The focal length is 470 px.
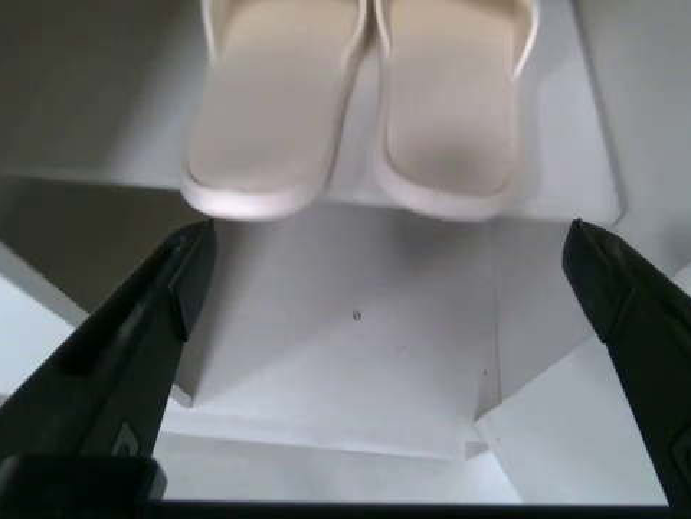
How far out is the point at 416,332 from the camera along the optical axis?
478 millimetres

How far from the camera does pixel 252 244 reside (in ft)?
1.732

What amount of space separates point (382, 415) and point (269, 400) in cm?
10.9

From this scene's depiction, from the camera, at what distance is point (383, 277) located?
1.670ft

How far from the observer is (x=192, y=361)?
47.1cm

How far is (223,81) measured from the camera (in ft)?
0.878

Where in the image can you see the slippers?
(451, 117)

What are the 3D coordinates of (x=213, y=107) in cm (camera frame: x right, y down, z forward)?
(-7.2, -8.3, 26.0)

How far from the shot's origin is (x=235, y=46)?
0.911 ft

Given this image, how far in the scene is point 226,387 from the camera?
1.516 ft

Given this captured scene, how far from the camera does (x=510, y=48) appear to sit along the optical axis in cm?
27.3

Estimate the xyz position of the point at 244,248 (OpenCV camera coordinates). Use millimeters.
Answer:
(-112, -12, 526)
